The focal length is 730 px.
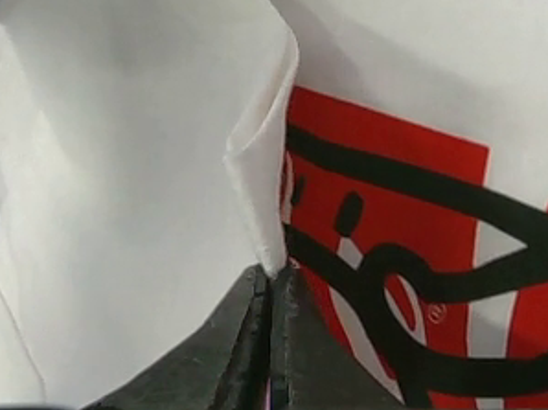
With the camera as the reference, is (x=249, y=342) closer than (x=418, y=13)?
Yes

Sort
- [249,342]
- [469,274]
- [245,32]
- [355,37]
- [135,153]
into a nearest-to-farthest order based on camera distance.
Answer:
[249,342] → [469,274] → [355,37] → [245,32] → [135,153]

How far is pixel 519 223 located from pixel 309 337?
65 millimetres

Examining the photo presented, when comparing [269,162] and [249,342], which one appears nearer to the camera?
[249,342]

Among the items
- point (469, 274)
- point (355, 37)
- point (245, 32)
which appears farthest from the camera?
point (245, 32)

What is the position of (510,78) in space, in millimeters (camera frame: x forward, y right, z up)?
(153, 51, 27)

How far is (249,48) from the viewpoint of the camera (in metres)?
0.209

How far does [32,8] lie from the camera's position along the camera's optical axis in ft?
0.774

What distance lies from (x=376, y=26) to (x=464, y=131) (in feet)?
0.130

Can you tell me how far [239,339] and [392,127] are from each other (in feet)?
0.287

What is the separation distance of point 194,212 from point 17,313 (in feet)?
0.466

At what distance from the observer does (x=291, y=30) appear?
0.206 meters

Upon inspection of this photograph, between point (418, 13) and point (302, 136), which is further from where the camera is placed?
point (302, 136)

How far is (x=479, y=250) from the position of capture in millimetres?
155

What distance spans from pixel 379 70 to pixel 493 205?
1.89 inches

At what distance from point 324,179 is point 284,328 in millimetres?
88

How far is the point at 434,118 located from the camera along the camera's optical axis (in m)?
0.166

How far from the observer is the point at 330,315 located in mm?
186

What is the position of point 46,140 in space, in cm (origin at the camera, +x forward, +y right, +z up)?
(31.4, -9.8, 2.8)

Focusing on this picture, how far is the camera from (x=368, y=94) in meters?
0.183

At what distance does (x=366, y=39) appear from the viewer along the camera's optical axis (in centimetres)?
18.5

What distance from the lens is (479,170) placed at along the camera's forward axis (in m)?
0.157

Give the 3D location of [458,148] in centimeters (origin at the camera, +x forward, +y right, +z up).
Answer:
(16.1, 4.2, 1.3)
